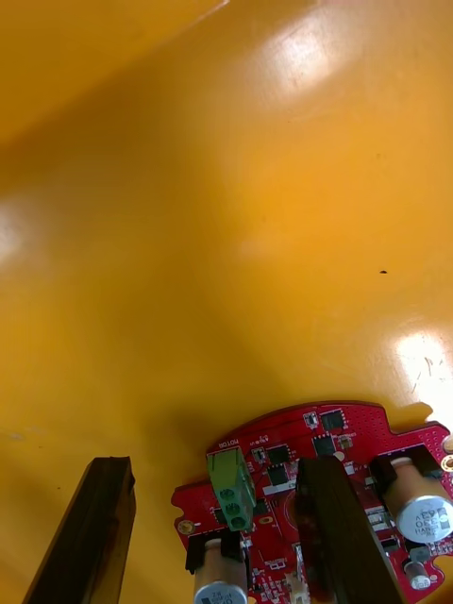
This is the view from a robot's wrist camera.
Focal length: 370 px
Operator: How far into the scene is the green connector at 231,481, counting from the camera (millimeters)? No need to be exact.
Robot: 100 millimetres
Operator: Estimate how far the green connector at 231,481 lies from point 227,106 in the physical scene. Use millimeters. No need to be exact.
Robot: 93 millimetres
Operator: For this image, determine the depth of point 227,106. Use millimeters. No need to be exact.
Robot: 75 millimetres
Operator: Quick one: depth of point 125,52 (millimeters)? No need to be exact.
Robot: 71 millimetres
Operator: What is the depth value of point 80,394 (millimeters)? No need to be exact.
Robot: 104 millimetres
